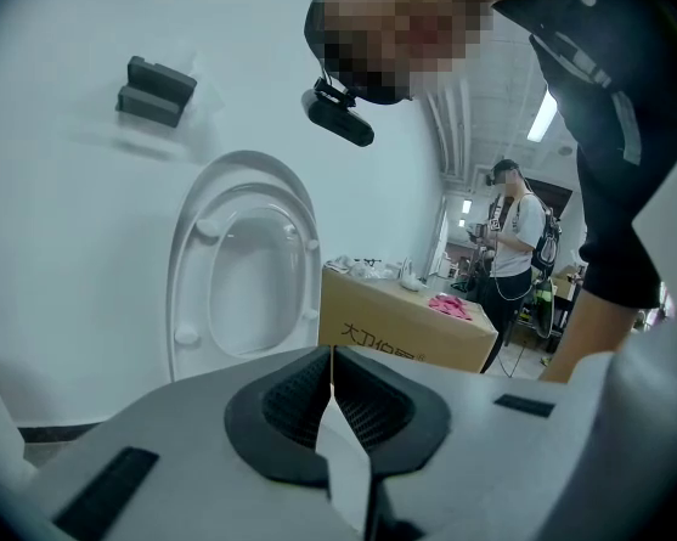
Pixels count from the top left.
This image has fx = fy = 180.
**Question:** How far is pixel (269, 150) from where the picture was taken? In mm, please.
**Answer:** Depth: 502 millimeters.

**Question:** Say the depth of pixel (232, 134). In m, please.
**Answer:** Its depth is about 0.390 meters.

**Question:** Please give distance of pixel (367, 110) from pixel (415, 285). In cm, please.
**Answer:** 109.9 centimeters

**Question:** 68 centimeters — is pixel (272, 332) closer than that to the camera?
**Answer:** yes

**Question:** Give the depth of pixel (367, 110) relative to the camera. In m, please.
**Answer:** Roughly 0.820 meters from the viewpoint.

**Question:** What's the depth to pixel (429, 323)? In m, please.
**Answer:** Pixel (429, 323) sits about 0.694 meters away.

